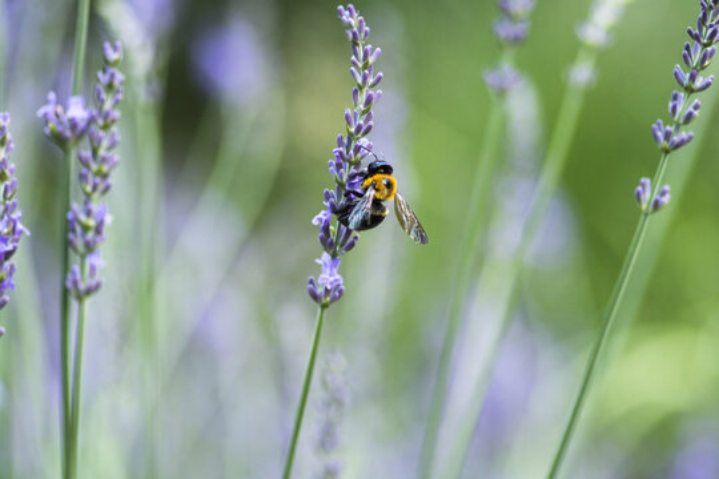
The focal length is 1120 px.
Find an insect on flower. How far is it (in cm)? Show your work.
Location: (374, 201)
Edge pixels: (348, 189), (426, 236)
Span in the image = √((426 − 348)² + (236 − 189)²) = 91 px
True span ≈ 2.7 cm
Depth = focal length × true span / span in the image = 1120 × 2.7 / 91 = 33.2 cm
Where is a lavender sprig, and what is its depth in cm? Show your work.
Location: (348, 159)
Edge pixels: (324, 305), (364, 20)
Span in the image = √((364 − 324)² + (305 − 20)²) = 288 px
True span ≈ 7.1 cm
Depth = focal length × true span / span in the image = 1120 × 7.1 / 288 = 27.6 cm
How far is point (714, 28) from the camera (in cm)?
28.0
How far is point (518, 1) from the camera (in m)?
0.385
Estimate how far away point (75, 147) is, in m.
0.262
